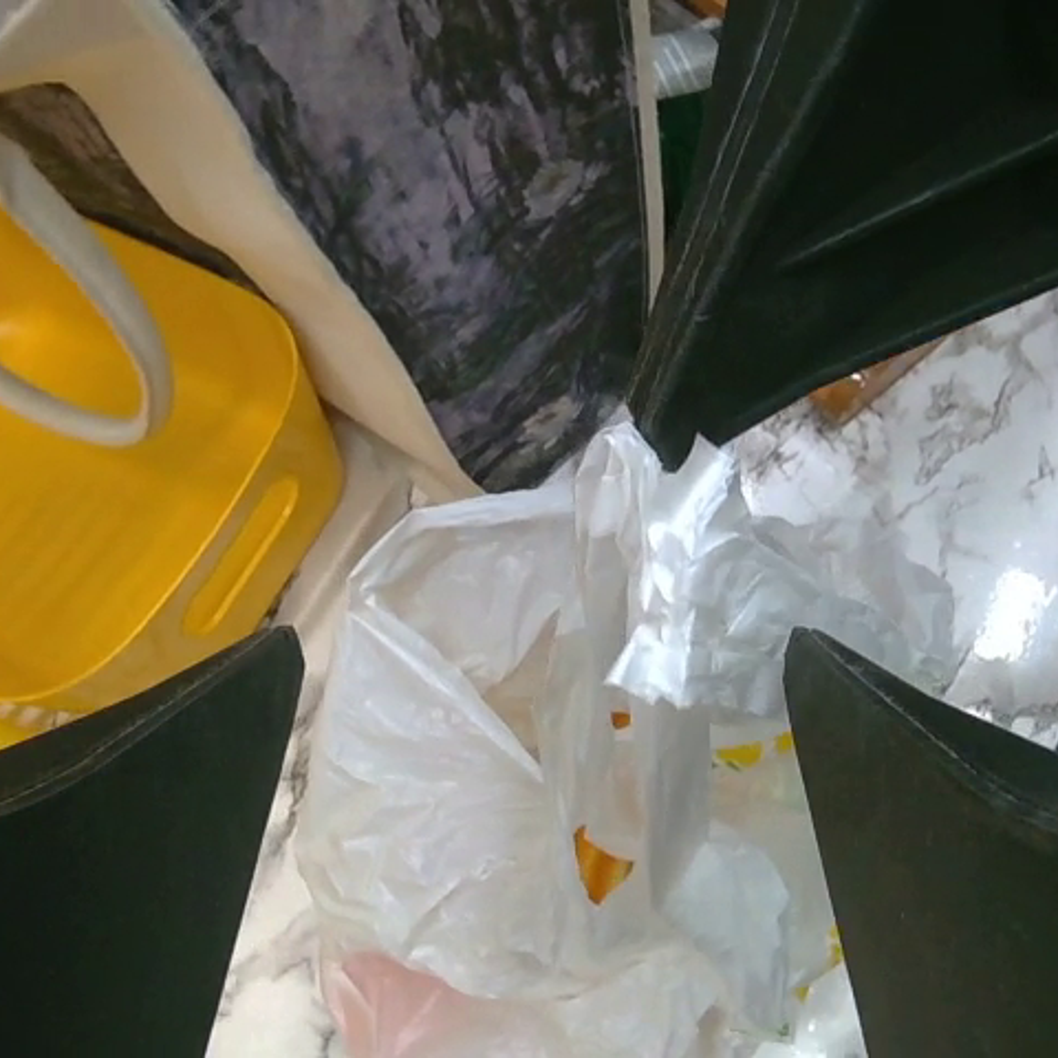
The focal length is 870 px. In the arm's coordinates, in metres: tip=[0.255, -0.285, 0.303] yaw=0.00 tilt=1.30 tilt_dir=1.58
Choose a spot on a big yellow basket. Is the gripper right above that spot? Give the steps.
Big yellow basket: at (49, 571)
Going straight down, the gripper lands at: (603, 824)
Gap right in the image: about -0.302 m
Gap up in the image: about 0.134 m
Image right, in the arm's axes = (cos(yaw), sin(yaw)) = (cos(0.00), sin(0.00)) = (1.000, 0.000)
Image up, in the arm's axes = (-sin(yaw), cos(yaw)) = (0.000, 1.000)
Move = gap right * image right + gap up * image up = -0.302 * (1.000, 0.000) + 0.134 * (0.000, 1.000) = (-0.302, 0.134) m
New position = tip + move = (0.255, -0.285) + (-0.302, 0.134) = (-0.047, -0.151) m
Length of the move = sqrt((-0.302)^2 + 0.134^2) = 0.330 m
Lined up (within 0.02 m)? 0.330 >= 0.02, so no
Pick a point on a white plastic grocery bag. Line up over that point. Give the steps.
White plastic grocery bag: at (519, 695)
Going straight down, the gripper lands at: (603, 824)
Gap right in the image: about -0.020 m
Gap up in the image: about 0.024 m
Image right, in the arm's axes = (cos(yaw), sin(yaw)) = (cos(0.00), sin(0.00)) = (1.000, 0.000)
Image up, in the arm's axes = (-sin(yaw), cos(yaw)) = (0.000, 1.000)
Move = gap right * image right + gap up * image up = -0.020 * (1.000, 0.000) + 0.024 * (0.000, 1.000) = (-0.020, 0.024) m
New position = tip + move = (0.255, -0.285) + (-0.020, 0.024) = (0.235, -0.261) m
Length of the move = sqrt((-0.020)^2 + 0.024^2) = 0.031 m
Lined up already (within 0.02 m)? 0.031 >= 0.02, so no
